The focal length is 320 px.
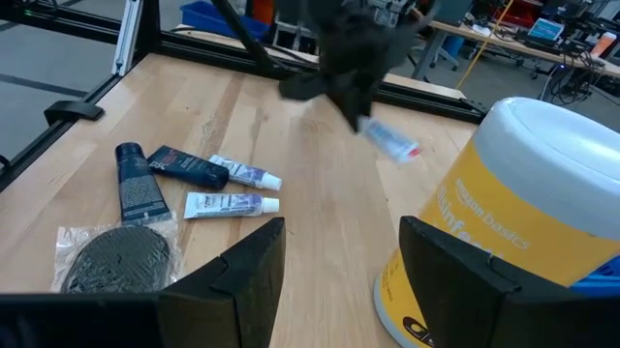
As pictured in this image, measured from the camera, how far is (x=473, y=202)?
0.197 metres

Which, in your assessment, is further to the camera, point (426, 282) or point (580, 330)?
point (426, 282)

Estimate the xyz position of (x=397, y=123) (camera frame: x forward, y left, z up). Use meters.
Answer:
(0.617, -0.169, 0.102)

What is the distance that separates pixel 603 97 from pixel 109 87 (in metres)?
5.109

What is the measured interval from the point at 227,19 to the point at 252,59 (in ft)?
0.297

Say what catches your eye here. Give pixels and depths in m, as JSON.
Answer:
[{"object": "pale lid", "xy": [557, 159], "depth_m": 0.159}]

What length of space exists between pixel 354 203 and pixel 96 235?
286 millimetres

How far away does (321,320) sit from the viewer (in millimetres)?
285

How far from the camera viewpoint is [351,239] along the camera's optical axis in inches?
14.44

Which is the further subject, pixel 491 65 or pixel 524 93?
pixel 491 65

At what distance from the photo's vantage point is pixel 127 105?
45.3cm

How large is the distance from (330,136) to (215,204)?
247 mm

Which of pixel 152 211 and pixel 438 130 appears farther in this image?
pixel 438 130

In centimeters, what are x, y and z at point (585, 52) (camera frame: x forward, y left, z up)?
(231.8, -204.2, 91.4)

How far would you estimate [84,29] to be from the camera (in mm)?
569

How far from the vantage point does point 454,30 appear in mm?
2010

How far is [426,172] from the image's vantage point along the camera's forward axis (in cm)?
51.2

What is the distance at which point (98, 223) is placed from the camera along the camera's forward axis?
0.303m
